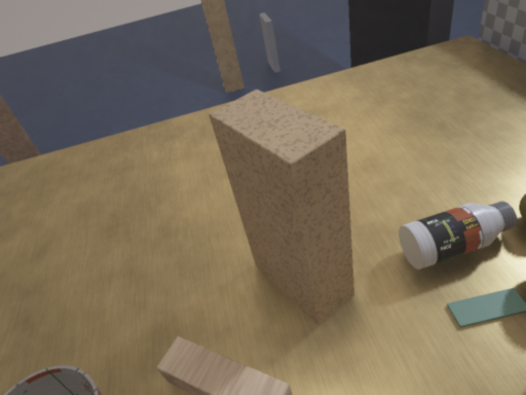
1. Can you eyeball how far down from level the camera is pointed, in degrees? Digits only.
41
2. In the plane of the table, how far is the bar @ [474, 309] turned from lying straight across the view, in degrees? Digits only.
9
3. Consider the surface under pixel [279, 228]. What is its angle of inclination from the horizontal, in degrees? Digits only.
90
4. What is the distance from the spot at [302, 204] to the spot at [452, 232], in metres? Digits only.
0.189
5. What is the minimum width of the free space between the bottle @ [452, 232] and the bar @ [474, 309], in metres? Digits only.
0.039
